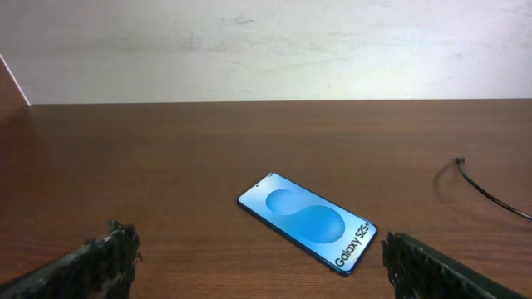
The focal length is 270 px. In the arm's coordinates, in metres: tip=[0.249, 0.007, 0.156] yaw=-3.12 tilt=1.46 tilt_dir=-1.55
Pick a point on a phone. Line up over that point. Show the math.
Phone: at (324, 228)
Where the gripper would land: below the picture
Offset right in the picture ≈ 0.061 m
Offset up in the picture ≈ 0.146 m
Picture right, in the arm's axes = (cos(yaw), sin(yaw)) = (cos(-3.12), sin(-3.12)) = (-1.000, -0.022)
Picture up, in the arm's axes = (-sin(yaw), cos(yaw)) = (0.022, -1.000)
Move = offset right · picture right + offset up · picture up = 0.061 · (-1.000, -0.022) + 0.146 · (0.022, -1.000) = (-0.058, -0.147) m
New position = tip + move = (0.249, 0.007) + (-0.058, -0.147) = (0.191, -0.140) m
Distance to move = √((-0.058)² + (-0.147)²) = 0.158 m
Already lined up (within 0.02 m)? 0.158 ≥ 0.02, so no
